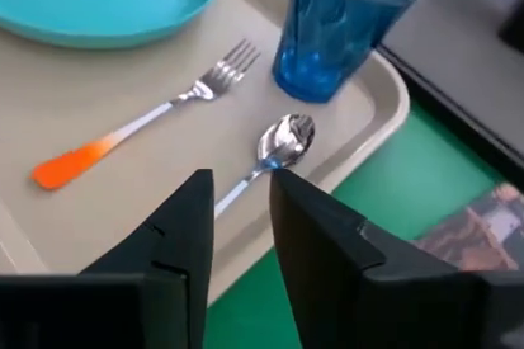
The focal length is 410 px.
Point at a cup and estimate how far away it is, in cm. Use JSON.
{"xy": [348, 9], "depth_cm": 28.1}
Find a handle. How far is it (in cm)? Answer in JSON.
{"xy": [60, 169], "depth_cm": 26.3}
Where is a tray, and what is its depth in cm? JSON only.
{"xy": [4, 98], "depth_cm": 28.4}
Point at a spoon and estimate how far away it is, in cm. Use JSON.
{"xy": [286, 141], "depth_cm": 30.7}
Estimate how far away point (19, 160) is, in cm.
26.2
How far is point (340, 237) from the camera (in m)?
0.070
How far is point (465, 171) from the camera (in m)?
0.340
